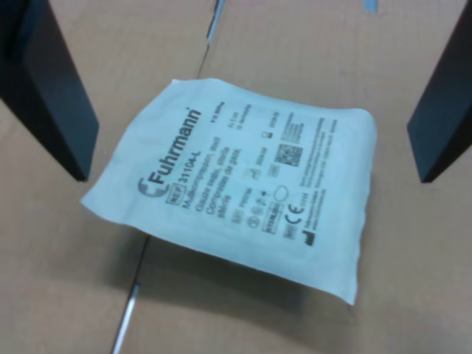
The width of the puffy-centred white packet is 9.1 cm.
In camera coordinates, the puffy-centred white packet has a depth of 15.4 cm.
